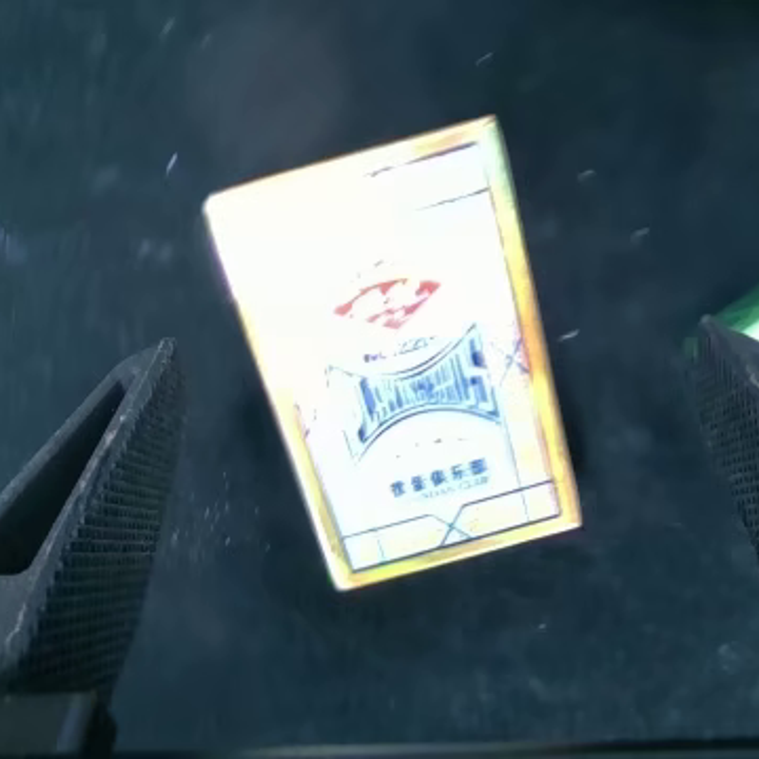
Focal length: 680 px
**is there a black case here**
Nope

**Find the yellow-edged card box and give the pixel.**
<395, 346>

